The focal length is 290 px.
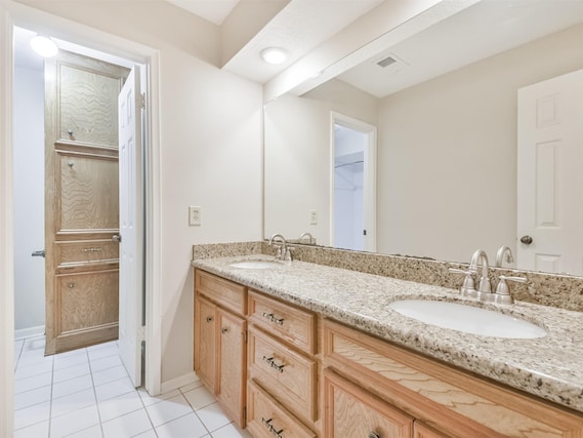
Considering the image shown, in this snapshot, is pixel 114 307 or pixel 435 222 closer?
pixel 435 222

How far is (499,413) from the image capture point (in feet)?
1.84

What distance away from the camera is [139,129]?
1.75m

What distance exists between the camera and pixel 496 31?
1062 mm

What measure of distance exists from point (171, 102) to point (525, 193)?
180 cm

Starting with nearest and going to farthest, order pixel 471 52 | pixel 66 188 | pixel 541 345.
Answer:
pixel 541 345, pixel 471 52, pixel 66 188

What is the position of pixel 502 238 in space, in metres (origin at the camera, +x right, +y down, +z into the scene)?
(0.76, 0.07, 1.05)

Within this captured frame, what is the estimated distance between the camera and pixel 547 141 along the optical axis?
3.13 ft

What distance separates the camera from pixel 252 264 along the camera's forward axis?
6.01 feet

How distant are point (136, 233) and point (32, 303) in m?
1.65

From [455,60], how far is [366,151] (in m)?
0.52

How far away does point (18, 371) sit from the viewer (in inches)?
76.6

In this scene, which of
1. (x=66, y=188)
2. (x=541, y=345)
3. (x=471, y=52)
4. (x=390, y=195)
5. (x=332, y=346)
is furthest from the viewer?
(x=66, y=188)

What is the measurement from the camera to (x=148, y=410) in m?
1.58

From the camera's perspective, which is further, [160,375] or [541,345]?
[160,375]

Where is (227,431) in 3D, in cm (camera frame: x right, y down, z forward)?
(-31, 104, 143)

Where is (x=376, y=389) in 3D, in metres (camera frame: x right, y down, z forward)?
(0.23, 0.45, 0.78)

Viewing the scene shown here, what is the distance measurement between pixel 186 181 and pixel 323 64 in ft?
3.48

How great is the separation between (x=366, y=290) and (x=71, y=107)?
2.63 m

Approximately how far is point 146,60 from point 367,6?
1241 mm

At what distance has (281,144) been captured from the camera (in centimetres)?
209

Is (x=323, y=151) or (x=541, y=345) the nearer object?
(x=541, y=345)

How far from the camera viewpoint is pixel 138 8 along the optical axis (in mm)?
1634
